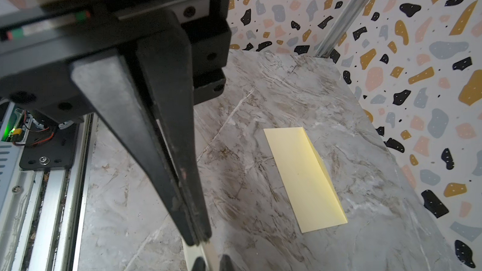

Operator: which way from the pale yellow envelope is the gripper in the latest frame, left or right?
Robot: left
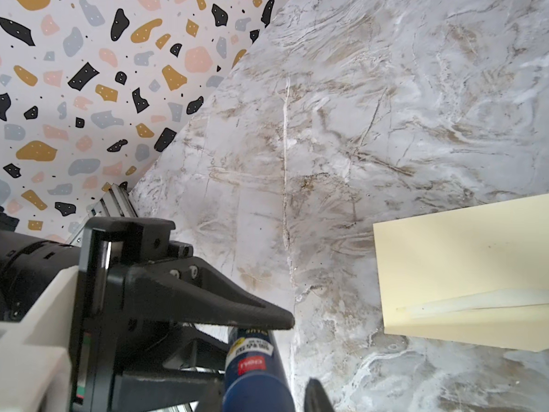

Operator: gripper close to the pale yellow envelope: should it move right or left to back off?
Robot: left
